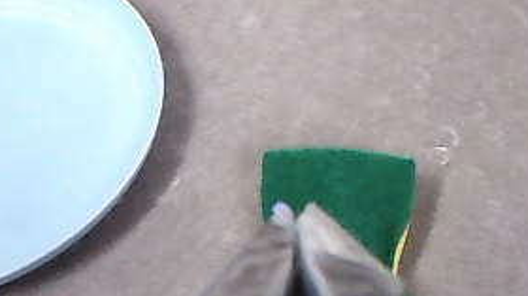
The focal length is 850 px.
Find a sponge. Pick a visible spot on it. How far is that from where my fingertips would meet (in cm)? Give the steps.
Where the fingertips would meet: pixel (297, 235), depth ≈ 13.4 cm
Sponge: pixel (364, 187), depth ≈ 35.9 cm
Ahead = object depth - fingertip depth = 35.9 - 13.4 = 22.5 cm
Right of the fingertips ≈ 2.8 cm
Down from the fingertips ≈ 2.3 cm
Straight-line distance = √(ahead² + right² + down²) = √(22.5² + 2.8² + 2.3²) = 22.8 cm
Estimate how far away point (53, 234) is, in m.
0.383
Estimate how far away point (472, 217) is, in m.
0.389
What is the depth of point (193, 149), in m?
0.418
